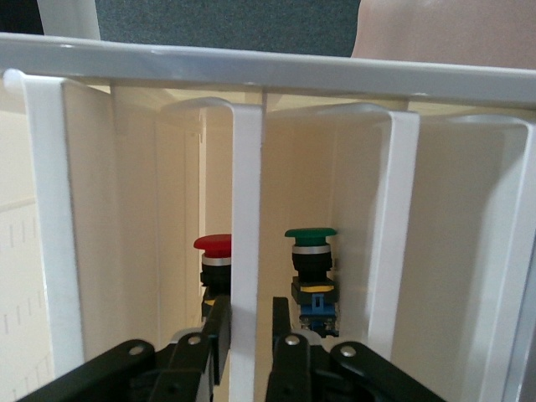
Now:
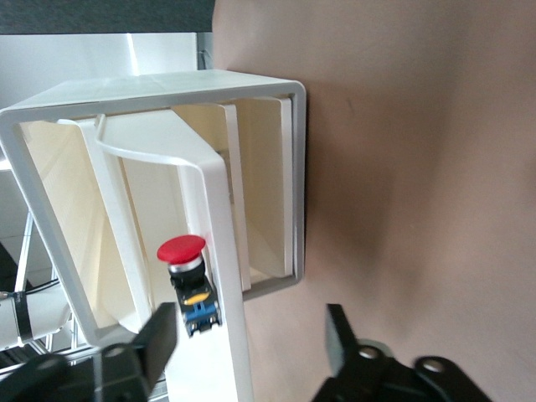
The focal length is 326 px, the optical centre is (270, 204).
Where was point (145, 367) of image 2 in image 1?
on the gripper
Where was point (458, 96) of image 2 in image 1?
out of view
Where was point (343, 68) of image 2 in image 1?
out of view
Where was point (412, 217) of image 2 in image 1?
out of view
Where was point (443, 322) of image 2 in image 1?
out of view
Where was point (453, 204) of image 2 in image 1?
out of view
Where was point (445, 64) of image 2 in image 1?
out of view
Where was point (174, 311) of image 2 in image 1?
on the gripper
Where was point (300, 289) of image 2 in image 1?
out of view
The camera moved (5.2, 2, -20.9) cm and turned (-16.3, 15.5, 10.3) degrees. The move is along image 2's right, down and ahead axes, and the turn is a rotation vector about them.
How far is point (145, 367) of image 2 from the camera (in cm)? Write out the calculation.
Same point in image 1: it moves with the camera, so can't triangulate
Estimated depth ≈ 11.7 cm
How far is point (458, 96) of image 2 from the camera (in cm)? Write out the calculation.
Same point in image 1: out of view, so can't triangulate
Estimated depth ≈ 19.5 cm
